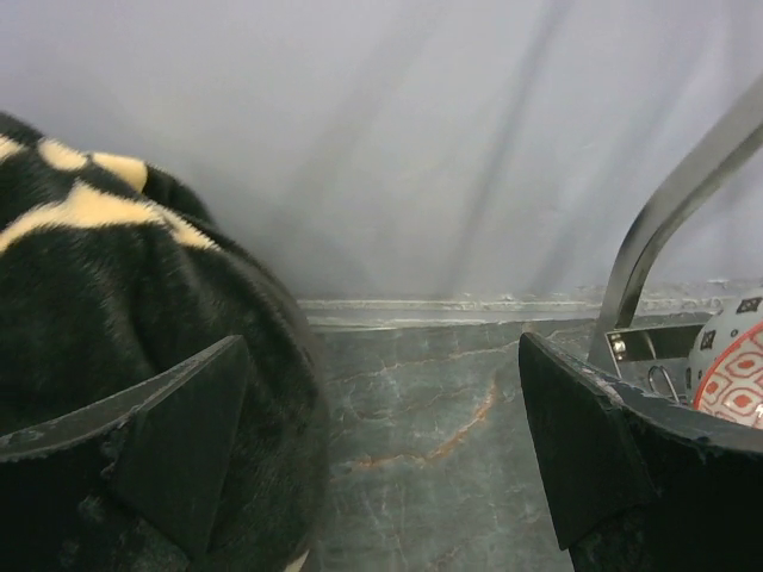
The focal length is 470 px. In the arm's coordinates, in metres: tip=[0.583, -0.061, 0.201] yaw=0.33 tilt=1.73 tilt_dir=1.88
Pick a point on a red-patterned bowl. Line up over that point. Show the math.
Red-patterned bowl: at (730, 393)
Spot straight below the gripper: (419, 547)
Offset right in the image ≈ 0.179 m
Offset up in the image ≈ 0.050 m
Image right, in the arm's axes = (cos(yaw), sin(yaw)) = (cos(0.33), sin(0.33)) = (0.946, 0.324)
Image up, in the arm's axes = (-sin(yaw), cos(yaw)) = (-0.324, 0.946)
Move = offset right · image right + offset up · image up = 0.179 · (0.946, 0.324) + 0.050 · (-0.324, 0.946) = (0.153, 0.105) m
New position = tip + move = (0.583, -0.061) + (0.153, 0.105) = (0.736, 0.044) m
Length of the move = √(0.153² + 0.105²) = 0.186 m
Lined up before moving (within 0.02 m)? 0.186 ≥ 0.02, so no
